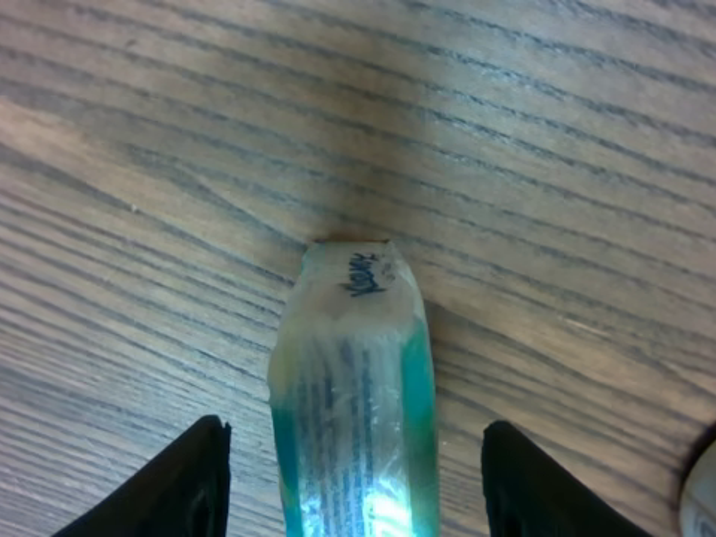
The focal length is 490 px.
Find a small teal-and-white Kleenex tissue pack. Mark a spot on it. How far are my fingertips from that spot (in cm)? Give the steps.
Where the fingertips would meet: pixel (367, 444), depth ≈ 9.5 cm
Small teal-and-white Kleenex tissue pack: pixel (351, 360), depth ≈ 7.9 cm
Forward = object depth - fingertip depth = 7.9 - 9.5 = -1.6 cm
Right of the fingertips ≈ -0.3 cm
Down from the fingertips ≈ -2.0 cm
Distance = √(forward² + right² + down²) = √((-1.6)² + (-0.3)² + (-2.0)²) = 2.6 cm
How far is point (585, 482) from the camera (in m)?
0.145
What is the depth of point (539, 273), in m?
0.127
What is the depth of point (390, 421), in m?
0.082
